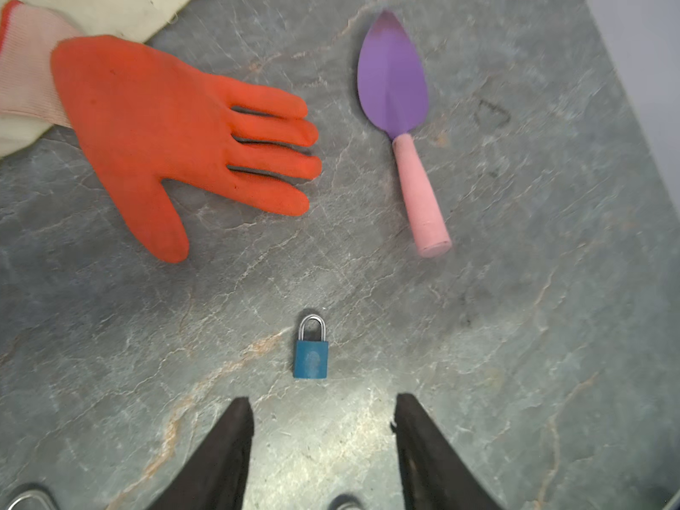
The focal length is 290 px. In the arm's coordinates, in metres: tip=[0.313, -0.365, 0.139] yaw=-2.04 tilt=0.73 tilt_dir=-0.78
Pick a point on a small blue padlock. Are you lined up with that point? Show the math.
Small blue padlock: pixel (311, 353)
Where the gripper would land if it went straight down: (271, 363)
Error right in the image: about 0.026 m
Error up in the image: about 0.008 m
Image right, in the arm's axes = (cos(yaw), sin(yaw)) = (cos(-2.04), sin(-2.04)) = (-0.452, -0.892)
Image up, in the arm's axes = (-sin(yaw), cos(yaw)) = (0.892, -0.452)
Move = error right * image right + error up * image up = 0.026 * (-0.452, -0.892) + 0.008 * (0.892, -0.452) = (-0.005, -0.027) m
Goal = tip + move = (0.313, -0.365) + (-0.005, -0.027) = (0.308, -0.392) m
Length of the move = sqrt((-0.005)^2 + (-0.027)^2) = 0.027 m
Lined up (within 0.02 m)? 0.027 >= 0.02, so no
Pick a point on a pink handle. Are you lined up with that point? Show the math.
Pink handle: pixel (420, 197)
Where the gripper would land if it went straight down: (271, 363)
Error right in the image: about 0.109 m
Error up in the image: about 0.118 m
Image right, in the arm's axes = (cos(yaw), sin(yaw)) = (cos(-2.04), sin(-2.04)) = (-0.452, -0.892)
Image up, in the arm's axes = (-sin(yaw), cos(yaw)) = (0.892, -0.452)
Move = error right * image right + error up * image up = 0.109 * (-0.452, -0.892) + 0.118 * (0.892, -0.452) = (0.056, -0.151) m
Goal = tip + move = (0.313, -0.365) + (0.056, -0.151) = (0.369, -0.516) m
Length of the move = sqrt(0.056^2 + (-0.151)^2) = 0.161 m
Lined up (within 0.02 m)? 0.161 >= 0.02, so no
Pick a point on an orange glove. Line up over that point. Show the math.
Orange glove: pixel (171, 132)
Where the gripper would land if it went straight down: (271, 363)
Error right in the image: about -0.076 m
Error up in the image: about 0.145 m
Image right, in the arm's axes = (cos(yaw), sin(yaw)) = (cos(-2.04), sin(-2.04)) = (-0.452, -0.892)
Image up, in the arm's axes = (-sin(yaw), cos(yaw)) = (0.892, -0.452)
Move = error right * image right + error up * image up = -0.076 * (-0.452, -0.892) + 0.145 * (0.892, -0.452) = (0.164, 0.002) m
Goal = tip + move = (0.313, -0.365) + (0.164, 0.002) = (0.477, -0.363) m
Length of the move = sqrt(0.164^2 + 0.002^2) = 0.164 m
Lined up to begin with (within 0.02 m)? 0.164 >= 0.02, so no
